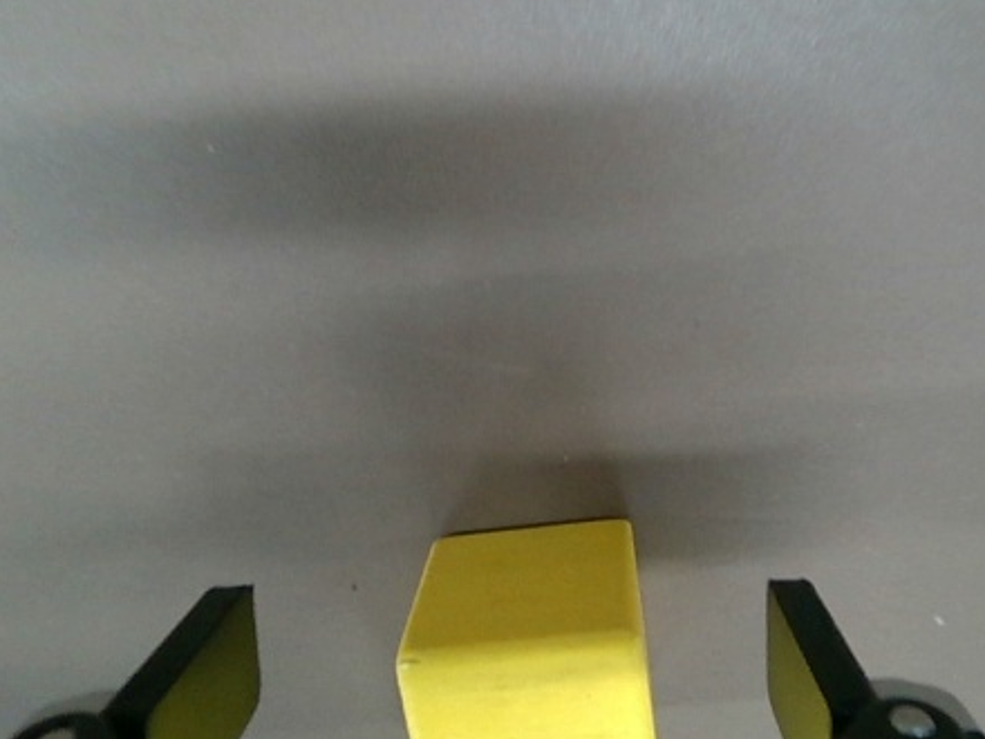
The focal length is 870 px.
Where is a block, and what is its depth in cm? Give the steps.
Position in the image: (531, 666)
Edge pixels: (401, 693), (648, 665)
Apparent size = sqrt((648 - 401)^2 + (693 - 665)^2) = 249 px
Physical size ≈ 5.1 cm
Distance from the camera = focal length * physical size / apparent size = 870 * 5.1 / 249 = 17.8 cm
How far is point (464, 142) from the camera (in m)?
0.195
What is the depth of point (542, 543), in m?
0.211
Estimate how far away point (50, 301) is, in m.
0.204
